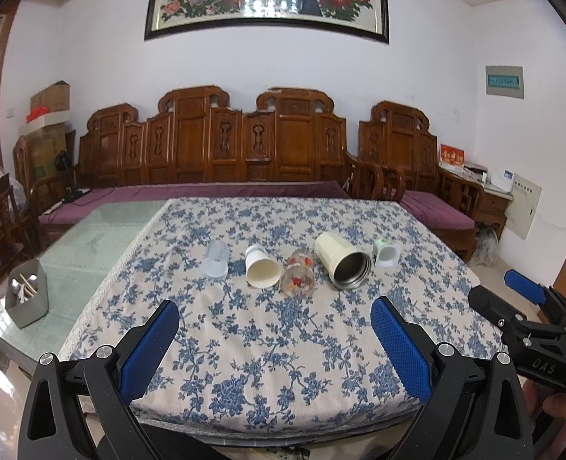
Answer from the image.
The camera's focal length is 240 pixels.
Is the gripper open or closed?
It is open.
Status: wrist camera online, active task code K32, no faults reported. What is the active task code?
K32
I'd like to know which is nearer the camera: the carved wooden sofa located at x=237, y=151 or the worktop located at x=276, y=357. Reply in plain English.
The nearer one is the worktop.
how far is the worktop located at x=276, y=357 from the point at x=188, y=54 in real life
[metres] Reply in plain English.
It comes to 1.813 m.
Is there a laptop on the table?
No, there isn't.
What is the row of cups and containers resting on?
They are resting on the table's floral cloth.
How far does the camera sit from the point at x=188, y=54? [metres] Reply in plain English.
About 1.242 m from the camera.
